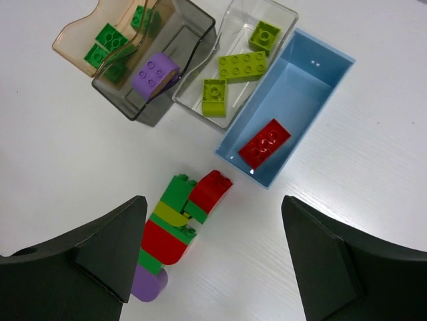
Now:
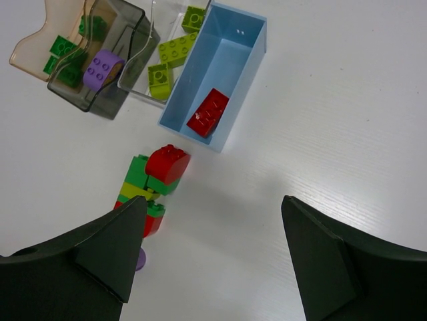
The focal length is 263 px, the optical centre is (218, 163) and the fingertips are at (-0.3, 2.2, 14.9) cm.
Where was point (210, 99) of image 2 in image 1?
[268, 130]
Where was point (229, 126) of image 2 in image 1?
[282, 161]
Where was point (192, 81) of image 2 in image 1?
[253, 107]
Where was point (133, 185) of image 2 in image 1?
[169, 206]
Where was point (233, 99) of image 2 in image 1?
[296, 137]
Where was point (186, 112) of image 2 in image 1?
[237, 136]
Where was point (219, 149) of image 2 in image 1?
[267, 185]
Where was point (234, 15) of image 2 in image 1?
[318, 47]
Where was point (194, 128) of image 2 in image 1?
[245, 157]
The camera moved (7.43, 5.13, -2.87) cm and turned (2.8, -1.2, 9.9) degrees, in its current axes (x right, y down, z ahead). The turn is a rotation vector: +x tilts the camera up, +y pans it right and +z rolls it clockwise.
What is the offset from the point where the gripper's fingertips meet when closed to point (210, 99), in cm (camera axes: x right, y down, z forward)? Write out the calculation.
Same point in image 1: (268, 130)
Lens distortion: small
Without the rotation = (268, 130) rotated by (-2.8, 1.2, -9.9) degrees = (268, 134)
Parallax in x = 268 - 210 = 58 px
Pixels from centre = 268 - 218 = 50 px
Depth = (focal length × move right - pixels from centre × move ahead) / parallax = (263 × 7.43 - 50 × (-2.87)) / 58 = (1954.09 - (-143.5)) / 58 = 2097.59 / 58 = 36.2 cm
Right of the camera = (x - centre x) × depth / focal length = (210 - 218) × 36.2 / 263 = -1.1 cm
Down from the camera = (y - centre y) × depth / focal length = (99 - 163) × 36.2 / 263 = -8.8 cm
Offset = (right, down, depth) - fingertips = (-1.1, -8.8, 36.2) - (-0.3, 2.2, 14.9) = (-0.8, -11.0, 21.3) cm
Would closing now pinch that exact spot? no
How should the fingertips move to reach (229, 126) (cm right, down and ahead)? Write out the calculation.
Same point in image 1: (282, 161)
Lens distortion: small
Without the rotation = (282, 161) rotated by (-2.8, 1.2, -9.9) degrees = (288, 162)
Parallax in x = 288 - 229 = 59 px
Pixels from centre = 288 - 218 = 70 px
Depth = (focal length × move right - pixels from centre × move ahead) / parallax = (263 × 7.43 - 70 × (-2.87)) / 59 = (1954.09 - (-200.9)) / 59 = 2154.99 / 59 = 36.5 cm
Right of the camera = (x - centre x) × depth / focal length = (229 - 218) × 36.5 / 263 = 1.5 cm
Down from the camera = (y - centre y) × depth / focal length = (126 - 163) × 36.5 / 263 = -5.1 cm
Offset = (right, down, depth) - fingertips = (1.5, -5.1, 36.5) - (-0.3, 2.2, 14.9) = (1.8, -7.3, 21.6) cm
Would closing now pinch that exact spot? no
